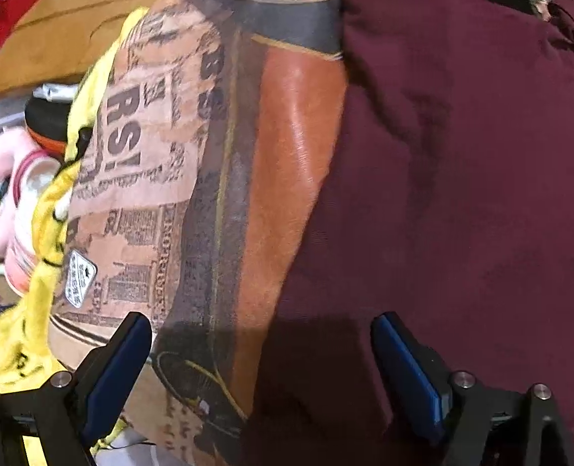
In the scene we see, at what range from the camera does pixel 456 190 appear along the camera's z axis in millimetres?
107

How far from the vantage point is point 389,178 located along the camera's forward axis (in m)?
0.118

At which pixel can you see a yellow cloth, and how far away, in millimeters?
[51,231], 171 millimeters

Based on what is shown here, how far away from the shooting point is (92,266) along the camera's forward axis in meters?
0.141

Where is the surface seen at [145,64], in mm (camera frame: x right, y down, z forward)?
(-85, -104, 154)

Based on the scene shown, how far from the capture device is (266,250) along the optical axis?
12.2 cm

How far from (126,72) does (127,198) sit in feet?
0.282

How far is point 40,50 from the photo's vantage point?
0.266 meters

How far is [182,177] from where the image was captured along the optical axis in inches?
5.69

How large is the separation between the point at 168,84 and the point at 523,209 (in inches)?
7.27

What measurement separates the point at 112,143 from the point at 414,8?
0.195 meters

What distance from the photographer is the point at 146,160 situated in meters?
0.152

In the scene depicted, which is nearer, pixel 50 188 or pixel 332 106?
pixel 332 106

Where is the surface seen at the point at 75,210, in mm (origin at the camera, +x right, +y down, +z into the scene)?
(-131, -14, 158)

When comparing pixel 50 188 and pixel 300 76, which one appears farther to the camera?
pixel 50 188

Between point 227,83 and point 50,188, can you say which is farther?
point 50,188

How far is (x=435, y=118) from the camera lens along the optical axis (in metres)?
0.115

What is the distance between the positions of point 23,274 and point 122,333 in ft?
0.672

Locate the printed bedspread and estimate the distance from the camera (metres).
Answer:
[182, 151], 0.147 metres
